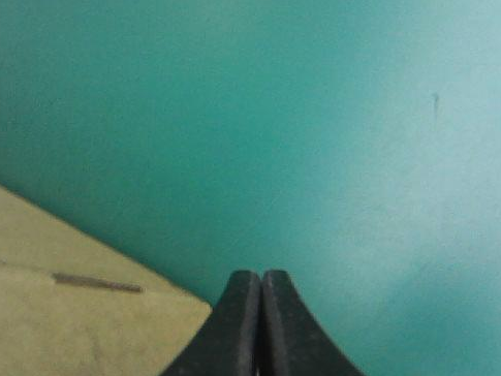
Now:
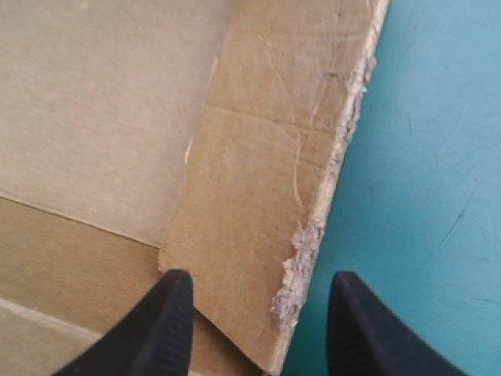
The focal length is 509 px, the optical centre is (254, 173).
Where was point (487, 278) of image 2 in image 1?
out of view
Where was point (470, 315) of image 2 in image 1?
out of view
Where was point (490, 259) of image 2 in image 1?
out of view
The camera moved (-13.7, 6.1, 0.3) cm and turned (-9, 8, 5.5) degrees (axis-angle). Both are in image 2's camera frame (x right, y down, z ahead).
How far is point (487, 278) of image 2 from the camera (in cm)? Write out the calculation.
Same point in image 1: out of view, so can't triangulate
Depth by eye: about 27.8 cm
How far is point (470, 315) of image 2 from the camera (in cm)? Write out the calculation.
Same point in image 1: out of view, so can't triangulate
Depth by eye: about 27.9 cm
